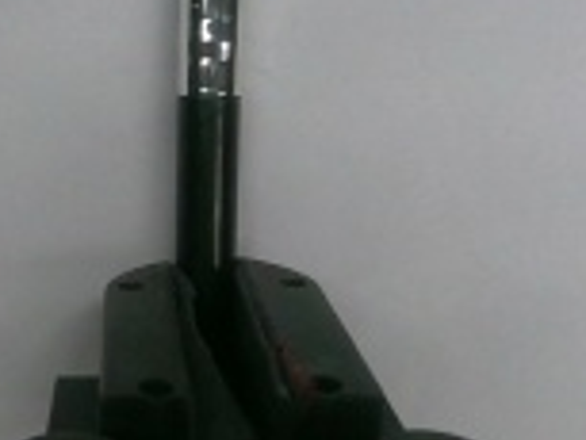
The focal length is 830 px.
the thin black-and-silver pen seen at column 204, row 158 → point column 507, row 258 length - 4 centimetres
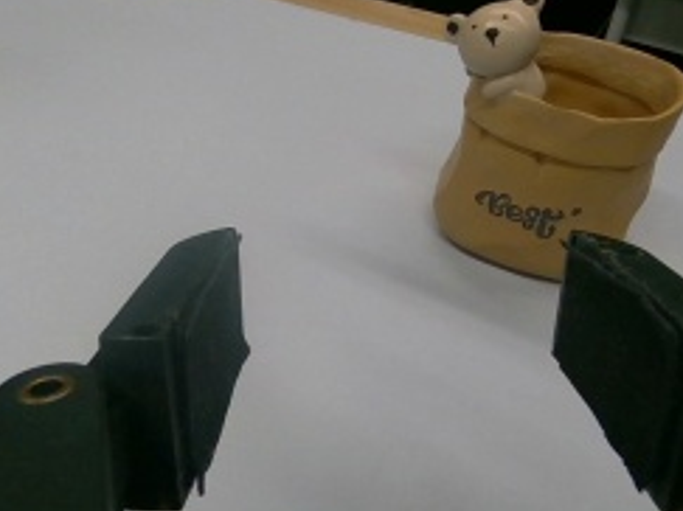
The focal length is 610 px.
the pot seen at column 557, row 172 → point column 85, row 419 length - 19 centimetres
